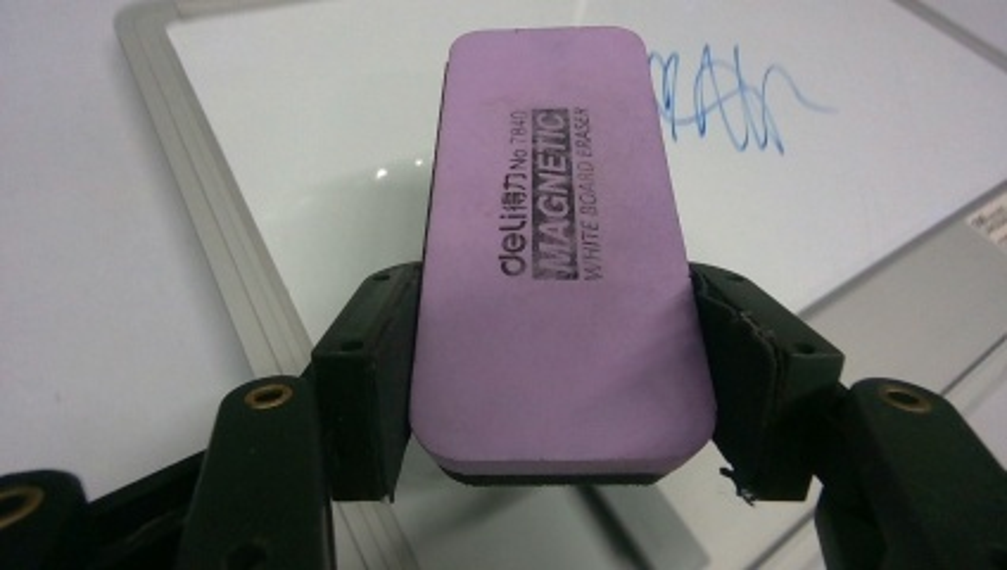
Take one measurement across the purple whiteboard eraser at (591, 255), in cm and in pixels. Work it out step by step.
Actual size ~ 4.7 cm
Endpoints: (426, 255), (685, 255)
Size in the image = 685 - 426 = 259 px
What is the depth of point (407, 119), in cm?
20.9
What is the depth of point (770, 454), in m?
0.072
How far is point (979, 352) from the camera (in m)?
0.188
